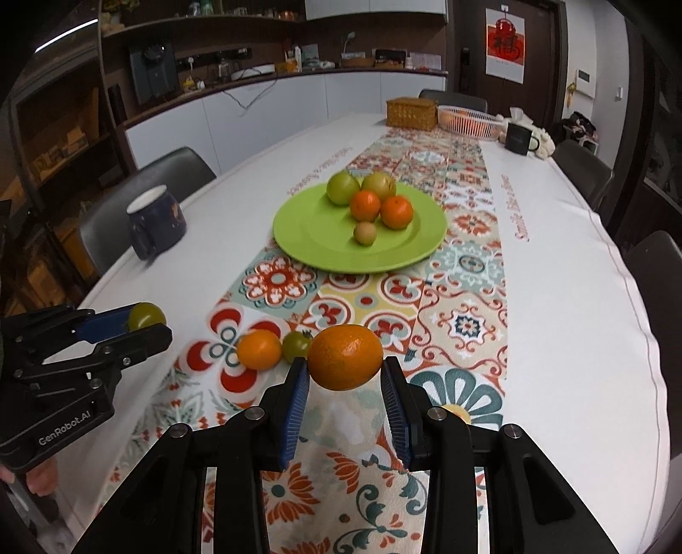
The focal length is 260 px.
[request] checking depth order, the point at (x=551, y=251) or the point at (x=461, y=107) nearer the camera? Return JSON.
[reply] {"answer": "point at (x=551, y=251)"}
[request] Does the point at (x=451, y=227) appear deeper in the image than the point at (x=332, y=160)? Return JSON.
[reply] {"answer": false}
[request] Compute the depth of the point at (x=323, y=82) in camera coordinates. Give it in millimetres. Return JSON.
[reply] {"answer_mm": 1454}
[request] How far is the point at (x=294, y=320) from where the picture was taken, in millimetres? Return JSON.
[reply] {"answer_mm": 236}
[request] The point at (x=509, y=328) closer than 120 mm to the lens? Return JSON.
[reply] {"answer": false}
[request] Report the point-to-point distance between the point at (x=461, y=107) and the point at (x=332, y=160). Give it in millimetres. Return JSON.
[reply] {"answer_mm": 946}
